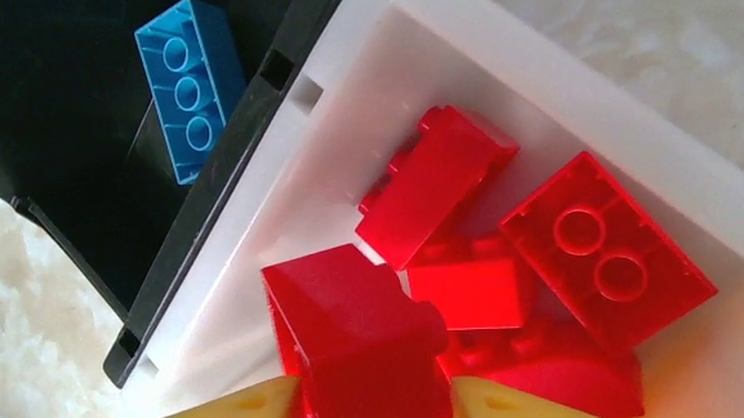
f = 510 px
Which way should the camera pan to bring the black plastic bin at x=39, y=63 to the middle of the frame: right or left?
left
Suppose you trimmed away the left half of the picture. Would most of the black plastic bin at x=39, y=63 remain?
no
